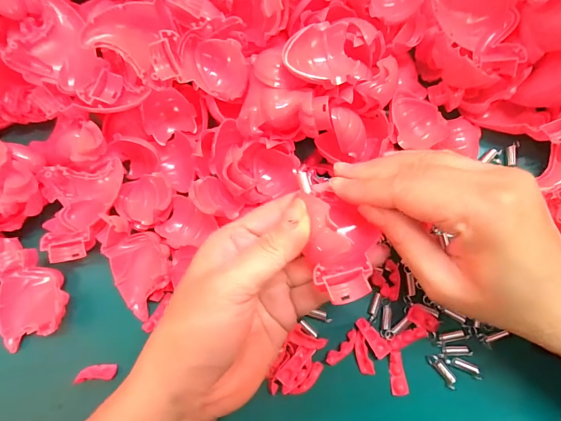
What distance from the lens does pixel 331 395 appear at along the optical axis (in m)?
0.247

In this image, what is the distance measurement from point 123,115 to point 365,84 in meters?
0.182

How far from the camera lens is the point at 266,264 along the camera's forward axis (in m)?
0.169

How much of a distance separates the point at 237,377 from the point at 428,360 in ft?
0.470

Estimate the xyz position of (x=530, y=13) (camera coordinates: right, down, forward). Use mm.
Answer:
(169, -133, 222)

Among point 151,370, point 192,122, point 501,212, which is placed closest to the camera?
point 501,212

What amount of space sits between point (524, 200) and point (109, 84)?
26.6cm

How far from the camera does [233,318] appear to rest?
165 mm

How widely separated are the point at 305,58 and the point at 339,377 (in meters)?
0.226

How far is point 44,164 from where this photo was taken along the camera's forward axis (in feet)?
0.855

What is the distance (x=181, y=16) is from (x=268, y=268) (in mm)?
192

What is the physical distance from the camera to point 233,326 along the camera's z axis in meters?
0.169

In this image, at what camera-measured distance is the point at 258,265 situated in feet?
0.553

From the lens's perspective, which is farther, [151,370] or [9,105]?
[9,105]

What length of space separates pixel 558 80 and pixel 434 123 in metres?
0.085

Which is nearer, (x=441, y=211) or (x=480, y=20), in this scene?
(x=441, y=211)

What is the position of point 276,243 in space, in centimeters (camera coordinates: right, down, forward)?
(-0.2, 1.7, 17.3)

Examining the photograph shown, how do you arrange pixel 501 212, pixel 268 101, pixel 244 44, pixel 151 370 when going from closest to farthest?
pixel 501 212
pixel 151 370
pixel 268 101
pixel 244 44

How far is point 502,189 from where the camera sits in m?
0.146

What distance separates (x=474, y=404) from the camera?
0.749ft

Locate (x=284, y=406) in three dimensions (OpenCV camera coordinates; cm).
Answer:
(0.3, 14.1, 24.6)

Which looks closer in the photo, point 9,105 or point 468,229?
point 468,229

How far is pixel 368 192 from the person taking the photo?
7.08 inches
